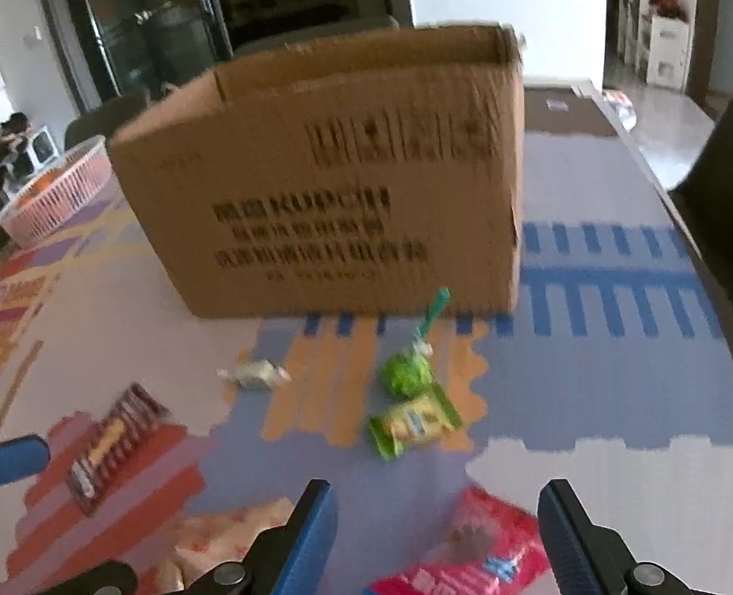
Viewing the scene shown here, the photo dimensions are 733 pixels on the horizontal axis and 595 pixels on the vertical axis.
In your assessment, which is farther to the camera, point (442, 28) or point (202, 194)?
point (442, 28)

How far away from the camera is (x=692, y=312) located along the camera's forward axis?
22.5 cm

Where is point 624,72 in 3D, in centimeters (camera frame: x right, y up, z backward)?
(198.9, 197.9, -286.1)

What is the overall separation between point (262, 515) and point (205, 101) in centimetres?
29.7

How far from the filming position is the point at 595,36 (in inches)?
42.09

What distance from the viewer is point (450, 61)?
0.276 meters

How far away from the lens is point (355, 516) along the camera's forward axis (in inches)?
7.35

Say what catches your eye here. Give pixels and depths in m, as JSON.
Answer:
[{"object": "red packet", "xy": [468, 571], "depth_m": 0.132}, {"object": "open cardboard box", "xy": [332, 178], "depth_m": 0.206}]

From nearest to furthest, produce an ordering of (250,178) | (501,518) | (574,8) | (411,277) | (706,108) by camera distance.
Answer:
1. (501,518)
2. (250,178)
3. (411,277)
4. (574,8)
5. (706,108)

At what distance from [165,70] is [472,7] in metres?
1.269

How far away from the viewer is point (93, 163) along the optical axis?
0.633m

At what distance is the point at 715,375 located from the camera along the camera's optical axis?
19.0 cm

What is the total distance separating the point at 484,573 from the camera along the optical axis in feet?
0.427

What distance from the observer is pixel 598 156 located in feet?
1.250

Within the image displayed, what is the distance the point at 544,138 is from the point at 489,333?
0.288 meters

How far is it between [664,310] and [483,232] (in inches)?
5.32

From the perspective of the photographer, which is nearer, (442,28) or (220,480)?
(220,480)

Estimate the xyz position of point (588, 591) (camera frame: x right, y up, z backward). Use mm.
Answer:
(40, -54, -61)
